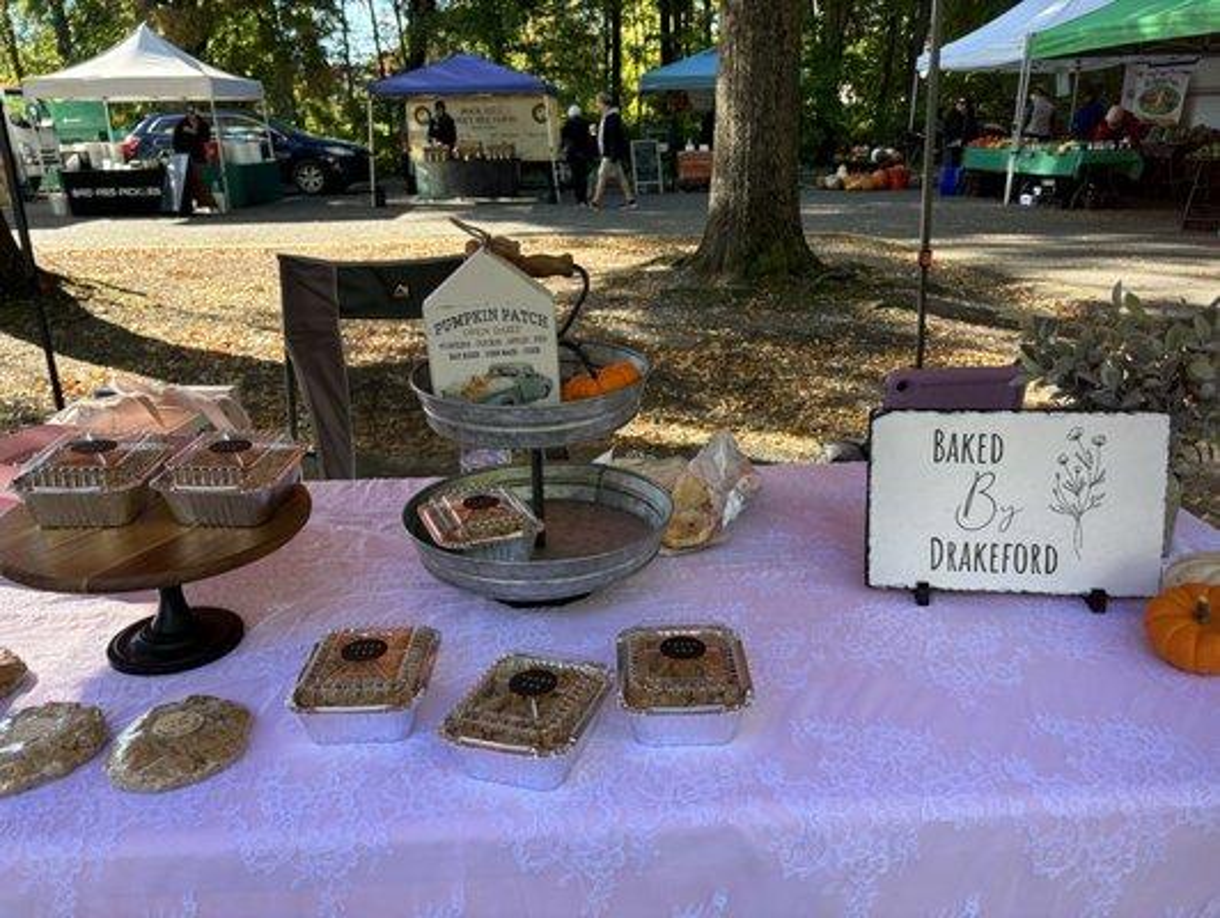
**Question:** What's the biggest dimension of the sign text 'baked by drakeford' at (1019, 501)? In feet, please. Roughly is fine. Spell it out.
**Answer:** One foot.

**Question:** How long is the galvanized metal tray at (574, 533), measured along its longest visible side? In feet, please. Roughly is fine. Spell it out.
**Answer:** One foot.

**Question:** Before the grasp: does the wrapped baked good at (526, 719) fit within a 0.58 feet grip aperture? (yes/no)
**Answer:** Yes.

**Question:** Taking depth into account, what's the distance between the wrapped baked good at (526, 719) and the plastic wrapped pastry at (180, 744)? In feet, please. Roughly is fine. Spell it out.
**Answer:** One foot.

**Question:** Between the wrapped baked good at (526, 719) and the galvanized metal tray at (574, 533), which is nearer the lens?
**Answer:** The wrapped baked good.

